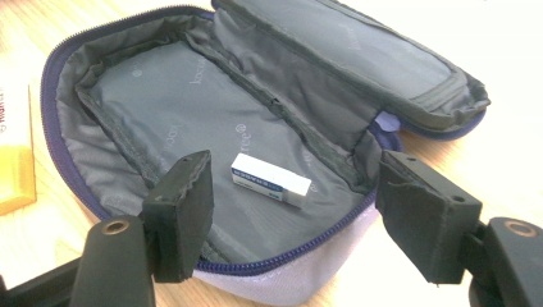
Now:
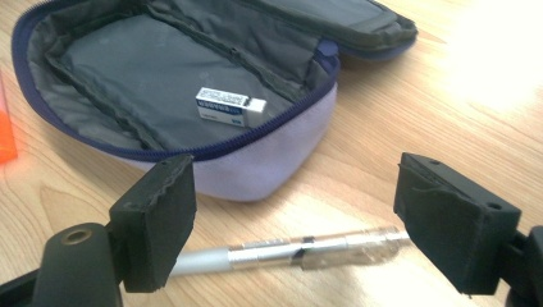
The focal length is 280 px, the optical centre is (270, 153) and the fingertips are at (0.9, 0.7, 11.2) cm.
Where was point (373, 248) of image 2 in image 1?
out of view
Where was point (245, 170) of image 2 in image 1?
[282, 284]
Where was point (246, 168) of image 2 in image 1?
[285, 281]
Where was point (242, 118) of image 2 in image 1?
[281, 194]
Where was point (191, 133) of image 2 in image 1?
[221, 204]
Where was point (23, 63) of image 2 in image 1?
[51, 103]
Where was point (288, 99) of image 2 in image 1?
[333, 169]
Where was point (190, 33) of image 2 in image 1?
[228, 71]
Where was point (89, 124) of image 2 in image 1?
[112, 188]
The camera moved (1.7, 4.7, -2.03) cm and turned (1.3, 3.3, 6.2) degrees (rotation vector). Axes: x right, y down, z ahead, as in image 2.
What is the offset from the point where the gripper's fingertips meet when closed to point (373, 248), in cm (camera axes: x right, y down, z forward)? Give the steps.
Same point in image 1: out of view, so can't triangulate
Estimated depth ≈ 13.9 cm
Right of the camera = (x − centre x) × depth ÷ focal length = (373 − 270) × 13.9 ÷ 280 = 5.1 cm
Down from the camera = (y − centre y) × depth ÷ focal length = (248 − 153) × 13.9 ÷ 280 = 4.7 cm
Offset = (right, down, depth) − fingertips = (5.1, 4.7, 13.9) − (0.9, 0.7, 11.2) = (4.2, 4.0, 2.7) cm
Between the fingers? no
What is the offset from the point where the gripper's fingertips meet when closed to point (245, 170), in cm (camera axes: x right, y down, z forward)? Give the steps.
Same point in image 1: (282, 284)
Lens distortion: small
Corrected for the turn = (282, 284) rotated by (-1.3, -3.3, -6.2) degrees = (280, 290)
Disparity in y = 290 − 170 = 120 px
Pixels from centre = 290 − 153 = 137 px
Depth = (focal length × move down − pixels from centre × move ahead) ÷ disparity = (280 × 4.7 − 137 × (-2.03)) ÷ 120 = (1316 − (-278.11)) ÷ 120 = 1594.11 ÷ 120 = 13.3 cm
Right of the camera = (x − centre x) × depth ÷ focal length = (245 − 270) × 13.3 ÷ 280 = -1.2 cm
Down from the camera = (y − centre y) × depth ÷ focal length = (170 − 153) × 13.3 ÷ 280 = 0.8 cm
Offset = (right, down, depth) − fingertips = (-1.2, 0.8, 13.3) − (0.9, 0.7, 11.2) = (-2.1, 0.1, 2.1) cm
Between the fingers? no
